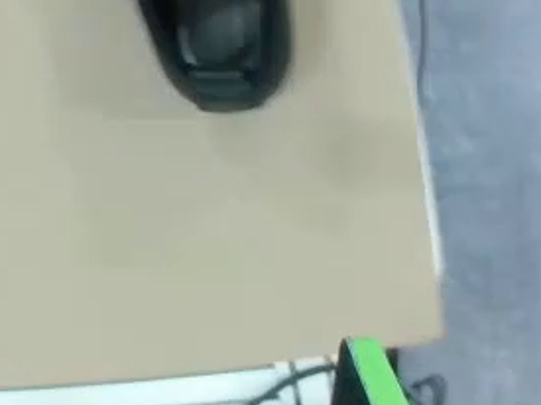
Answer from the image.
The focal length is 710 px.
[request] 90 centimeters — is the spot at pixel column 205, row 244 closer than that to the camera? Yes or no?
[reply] yes
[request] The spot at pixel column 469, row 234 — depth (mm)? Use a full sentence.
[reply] From the viewpoint of this photo, the spot at pixel column 469, row 234 is 1318 millimeters away.
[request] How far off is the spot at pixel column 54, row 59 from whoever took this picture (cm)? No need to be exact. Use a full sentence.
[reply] The spot at pixel column 54, row 59 appears at a camera distance of 41 centimeters.
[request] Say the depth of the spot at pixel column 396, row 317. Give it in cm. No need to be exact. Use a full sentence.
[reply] The estimated depth of the spot at pixel column 396, row 317 from the camera is 43 centimeters.
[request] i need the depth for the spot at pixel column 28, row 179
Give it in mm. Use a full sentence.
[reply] In this image, the depth of the spot at pixel column 28, row 179 is roughly 425 millimeters.
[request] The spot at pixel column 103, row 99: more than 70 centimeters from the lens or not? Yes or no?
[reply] no
